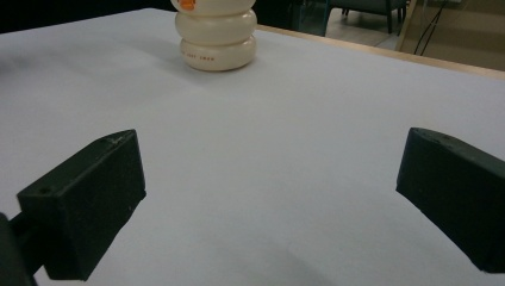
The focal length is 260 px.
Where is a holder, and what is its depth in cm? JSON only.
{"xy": [217, 35], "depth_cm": 29.8}
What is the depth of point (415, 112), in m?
0.246
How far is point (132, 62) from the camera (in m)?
0.358
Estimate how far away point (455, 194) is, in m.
0.072
